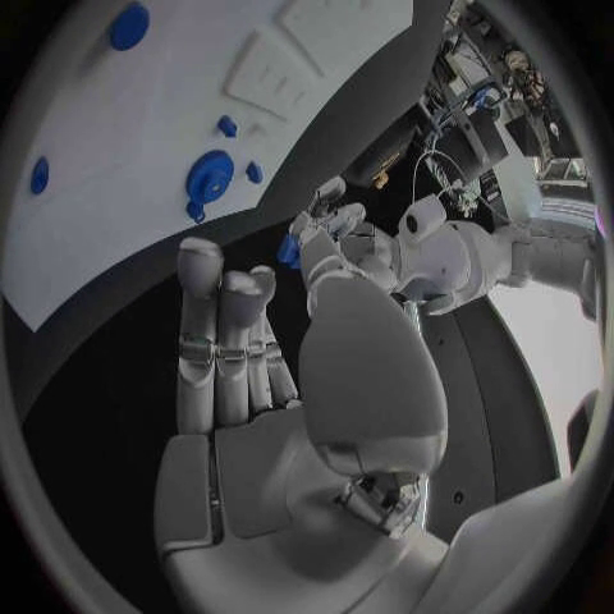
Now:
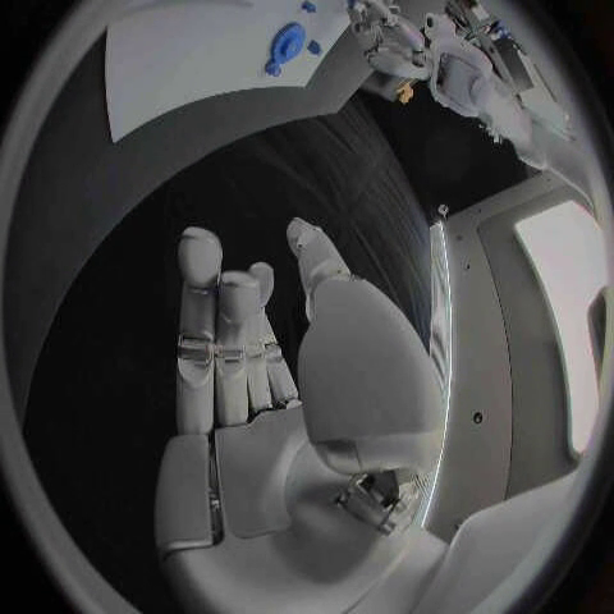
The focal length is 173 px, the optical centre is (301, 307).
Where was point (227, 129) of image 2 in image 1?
[159, 270]
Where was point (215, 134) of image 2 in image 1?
[145, 278]
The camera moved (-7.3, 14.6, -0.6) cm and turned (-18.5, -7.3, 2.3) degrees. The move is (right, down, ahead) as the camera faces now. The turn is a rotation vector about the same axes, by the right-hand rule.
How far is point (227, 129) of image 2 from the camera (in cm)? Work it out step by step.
In image 1: (159, 270)
Lens distortion: too large to triangulate
Estimated depth: about 23.7 cm
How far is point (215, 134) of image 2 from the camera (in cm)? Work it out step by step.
In image 1: (145, 278)
Lens distortion: too large to triangulate
Estimated depth: about 22.4 cm
